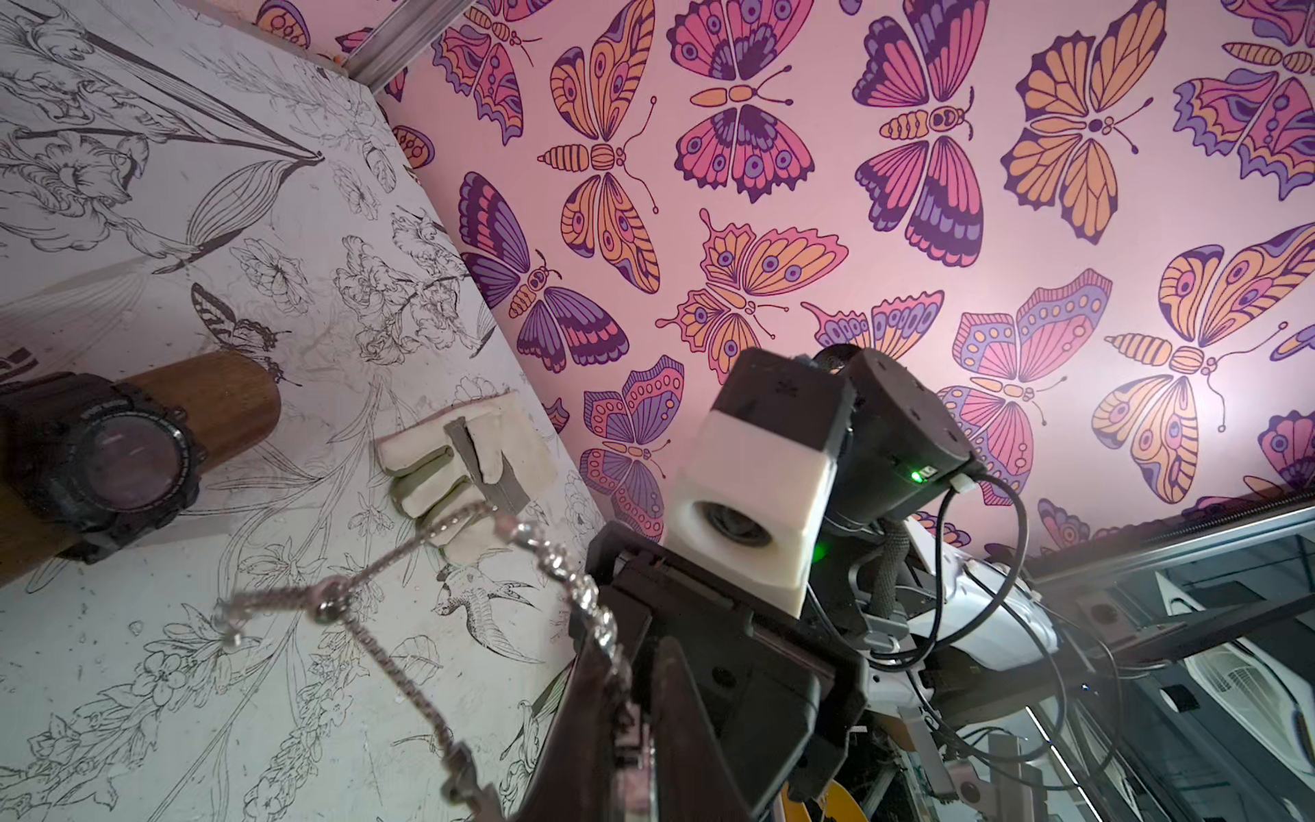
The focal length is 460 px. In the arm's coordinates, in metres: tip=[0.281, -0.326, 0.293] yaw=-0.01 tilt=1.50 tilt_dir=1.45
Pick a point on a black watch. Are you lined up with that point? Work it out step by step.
Black watch: at (112, 462)
Where the gripper would land if it went straight down: below the image
Error right in the image ≈ -0.089 m
Error up in the image ≈ 0.084 m
Image right, in the arm's axes = (cos(yaw), sin(yaw)) = (cos(-0.01), sin(-0.01)) = (1.000, -0.010)
Image up, in the arm's axes = (-sin(yaw), cos(yaw)) = (0.010, 1.000)
Move = error right * image right + error up * image up = -0.089 * (1.000, -0.010) + 0.084 * (0.010, 1.000) = (-0.088, 0.085) m
Goal = tip + move = (0.281, -0.326) + (-0.088, 0.085) = (0.193, -0.241) m
Distance to move = sqrt((-0.088)^2 + 0.085^2) = 0.122 m
Lined up (within 0.02 m)? 0.122 >= 0.02, so no
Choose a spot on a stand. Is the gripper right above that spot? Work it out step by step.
Stand: at (222, 402)
Where the gripper would land if it went straight down: below the image
Error right in the image ≈ -0.081 m
Error up in the image ≈ 0.142 m
Image right, in the arm's axes = (cos(yaw), sin(yaw)) = (cos(-0.01), sin(-0.01)) = (1.000, -0.010)
Image up, in the arm's axes = (-sin(yaw), cos(yaw)) = (0.010, 1.000)
Move = error right * image right + error up * image up = -0.081 * (1.000, -0.010) + 0.142 * (0.010, 1.000) = (-0.080, 0.143) m
Goal = tip + move = (0.281, -0.326) + (-0.080, 0.143) = (0.201, -0.183) m
Distance to move = sqrt((-0.080)^2 + 0.143^2) = 0.164 m
Lined up (within 0.02 m)? 0.164 >= 0.02, so no
